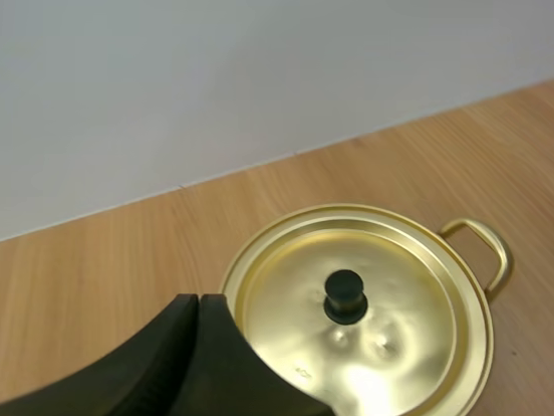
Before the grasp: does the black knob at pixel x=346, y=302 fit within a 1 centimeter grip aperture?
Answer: No
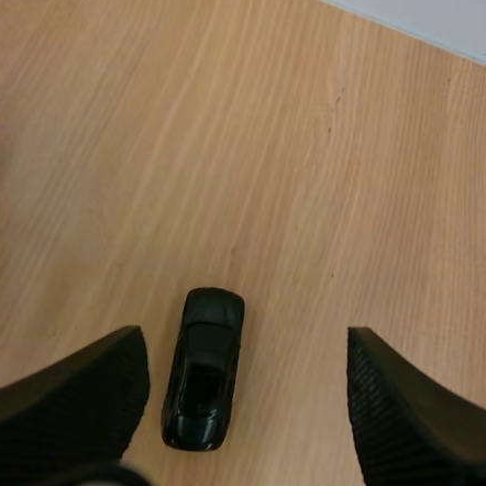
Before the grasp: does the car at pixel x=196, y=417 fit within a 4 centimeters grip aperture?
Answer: Yes
